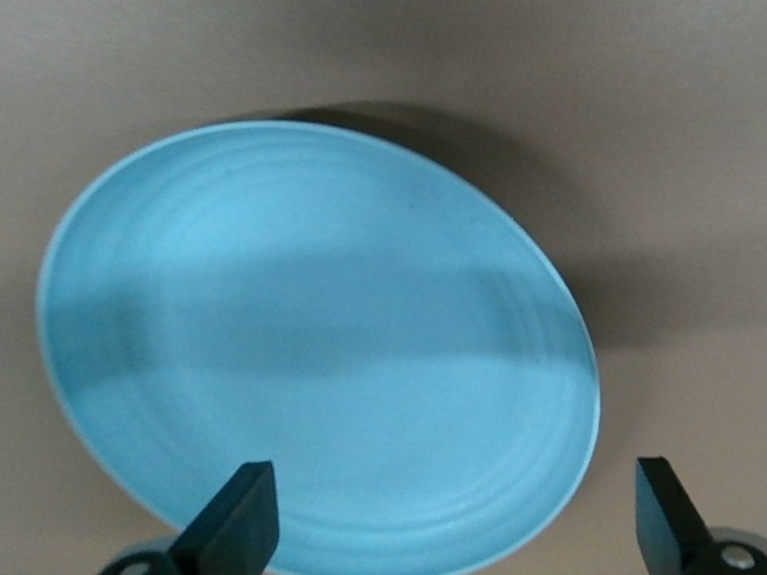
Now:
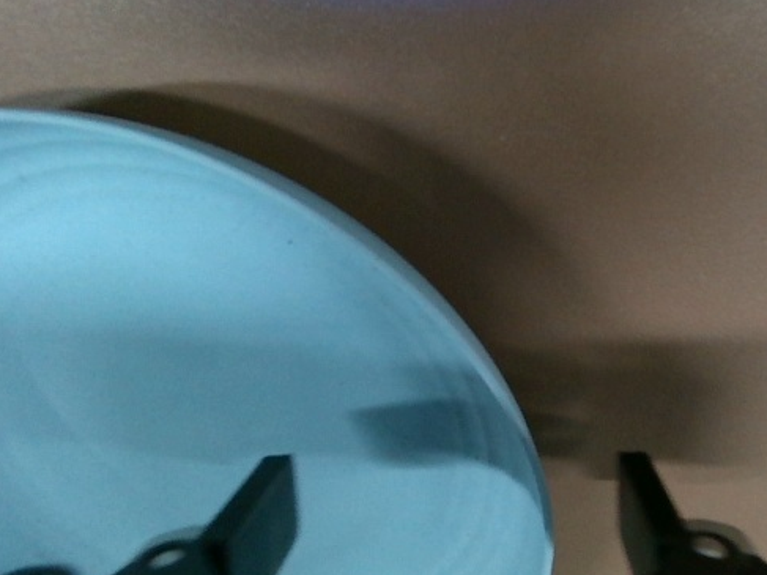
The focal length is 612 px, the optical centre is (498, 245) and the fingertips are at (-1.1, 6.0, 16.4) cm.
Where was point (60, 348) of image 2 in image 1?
[239, 300]
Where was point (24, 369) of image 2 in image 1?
[209, 318]
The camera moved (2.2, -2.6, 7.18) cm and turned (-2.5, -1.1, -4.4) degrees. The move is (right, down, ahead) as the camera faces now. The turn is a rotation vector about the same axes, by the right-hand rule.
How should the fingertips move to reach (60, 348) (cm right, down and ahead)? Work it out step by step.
Same point in image 1: (239, 300)
Lens distortion: small
Corrected for the turn = (239, 300) rotated by (2.5, 1.1, 4.4) degrees = (251, 254)
Disparity in x = 251 − 60 = 191 px
Pixels from centre = 251 − 498 = -247 px
Depth = (focal length × move right − pixels from centre × move ahead) ÷ disparity = (612 × 2.2 − (-247) × 7.18) ÷ 191 = (1346.4 − (-1773.46)) ÷ 191 = 3119.86 ÷ 191 = 16.3 cm
Right of the camera = (x − centre x) × depth ÷ focal length = (60 − 498) × 16.3 ÷ 612 = -11.7 cm
Down from the camera = (y − centre y) × depth ÷ focal length = (348 − 245) × 16.3 ÷ 612 = 2.7 cm
From the fingertips = (right, down, depth) − fingertips = (-11.7, 2.7, 16.3) − (-1.1, 6.0, 16.4) = (-10.6, -3.3, -0.1) cm
Between the fingers? no
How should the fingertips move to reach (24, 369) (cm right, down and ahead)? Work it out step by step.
Same point in image 1: (209, 318)
Lens distortion: small
Corrected for the turn = (209, 318) rotated by (2.5, 1.1, 4.4) degrees = (221, 269)
Disparity in x = 221 − 24 = 197 px
Pixels from centre = 221 − 498 = -277 px
Depth = (focal length × move right − pixels from centre × move ahead) ÷ disparity = (612 × 2.2 − (-277) × 7.18) ÷ 197 = (1346.4 − (-1988.86)) ÷ 197 = 3335.26 ÷ 197 = 16.9 cm
Right of the camera ≈ -13.3 cm
Down from the camera ≈ 3.5 cm
From the fingertips = (right, down, depth) − fingertips = (-13.3, 3.5, 16.9) − (-1.1, 6.0, 16.4) = (-12.2, -2.5, 0.5) cm
Between the fingers? no
